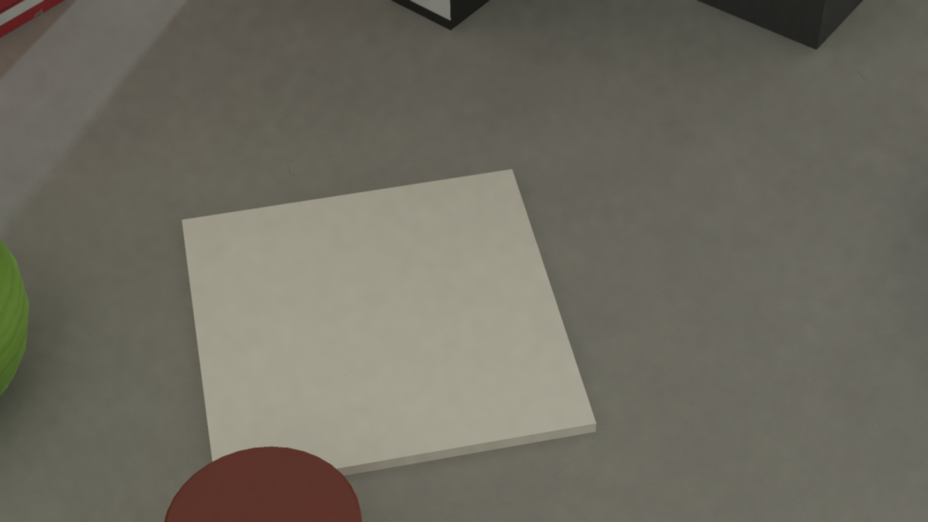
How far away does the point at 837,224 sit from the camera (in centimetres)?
52.7

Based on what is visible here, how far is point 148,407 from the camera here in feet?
1.58

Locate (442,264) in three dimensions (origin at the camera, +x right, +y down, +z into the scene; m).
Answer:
(-0.007, 0.001, 0.513)

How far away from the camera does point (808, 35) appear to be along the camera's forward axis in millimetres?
584

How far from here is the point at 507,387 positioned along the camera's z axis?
0.48m

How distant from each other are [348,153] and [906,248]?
0.18 m

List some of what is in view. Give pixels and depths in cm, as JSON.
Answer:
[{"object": "tile", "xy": [382, 326], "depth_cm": 49.6}]

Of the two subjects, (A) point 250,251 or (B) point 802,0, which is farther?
(B) point 802,0

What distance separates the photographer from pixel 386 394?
0.48 metres

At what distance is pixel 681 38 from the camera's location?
593mm

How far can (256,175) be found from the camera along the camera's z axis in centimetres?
54.8

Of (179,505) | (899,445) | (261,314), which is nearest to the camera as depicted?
(179,505)

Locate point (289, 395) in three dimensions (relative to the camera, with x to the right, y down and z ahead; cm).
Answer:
(-5.0, 3.8, 47.8)

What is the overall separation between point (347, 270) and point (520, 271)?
0.05 meters

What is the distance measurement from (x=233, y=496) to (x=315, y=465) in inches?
0.85

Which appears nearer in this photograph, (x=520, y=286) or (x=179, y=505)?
(x=179, y=505)

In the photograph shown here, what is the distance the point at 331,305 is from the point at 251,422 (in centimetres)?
4.8

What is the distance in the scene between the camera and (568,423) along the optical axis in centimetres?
47.0
